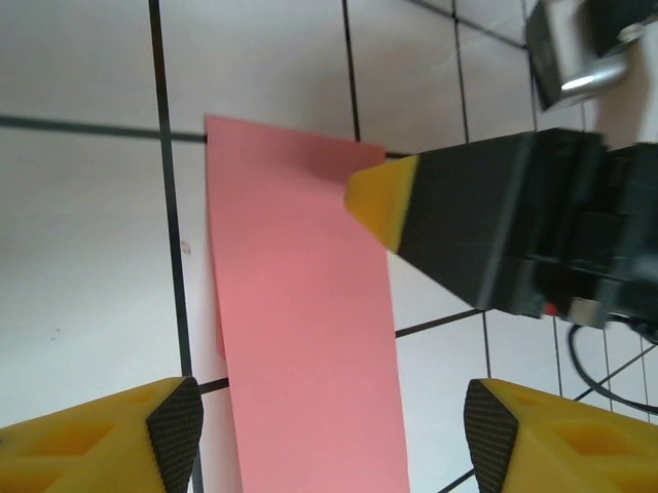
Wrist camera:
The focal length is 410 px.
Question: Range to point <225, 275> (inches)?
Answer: 6.6 inches

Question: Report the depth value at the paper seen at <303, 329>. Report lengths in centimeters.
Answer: 18.9 centimeters

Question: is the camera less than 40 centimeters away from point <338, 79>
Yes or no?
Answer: yes

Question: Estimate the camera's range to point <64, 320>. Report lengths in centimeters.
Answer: 13.4 centimeters

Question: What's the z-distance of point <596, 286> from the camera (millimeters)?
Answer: 129 millimeters

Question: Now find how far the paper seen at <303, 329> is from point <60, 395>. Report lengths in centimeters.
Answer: 9.6 centimeters

